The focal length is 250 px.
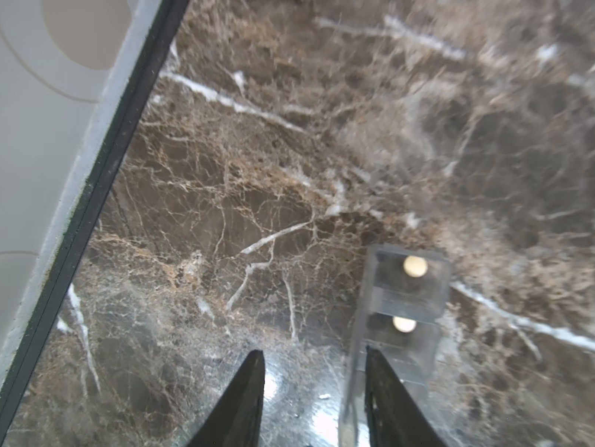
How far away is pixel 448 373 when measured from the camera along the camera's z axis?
136mm

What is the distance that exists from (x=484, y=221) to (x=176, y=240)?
179 millimetres

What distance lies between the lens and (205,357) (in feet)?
0.523

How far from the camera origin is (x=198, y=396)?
0.529 feet

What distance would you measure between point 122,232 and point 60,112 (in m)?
0.103

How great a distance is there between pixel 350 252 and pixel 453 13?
132mm

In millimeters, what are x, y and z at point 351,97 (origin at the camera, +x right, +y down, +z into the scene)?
(31, -66, 139)

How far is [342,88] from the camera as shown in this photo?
0.457 ft

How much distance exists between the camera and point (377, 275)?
14.0 cm

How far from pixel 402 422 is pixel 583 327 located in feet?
0.466

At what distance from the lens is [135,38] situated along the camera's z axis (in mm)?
204

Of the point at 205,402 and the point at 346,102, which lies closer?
the point at 346,102

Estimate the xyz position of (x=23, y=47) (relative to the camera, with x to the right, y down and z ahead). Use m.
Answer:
(-0.161, -0.098, 0.159)

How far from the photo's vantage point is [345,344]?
14.5 cm

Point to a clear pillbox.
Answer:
(405, 295)

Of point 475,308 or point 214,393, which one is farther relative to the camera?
point 214,393

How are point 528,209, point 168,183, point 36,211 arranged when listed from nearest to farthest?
1. point 528,209
2. point 168,183
3. point 36,211

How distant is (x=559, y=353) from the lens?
12.6cm
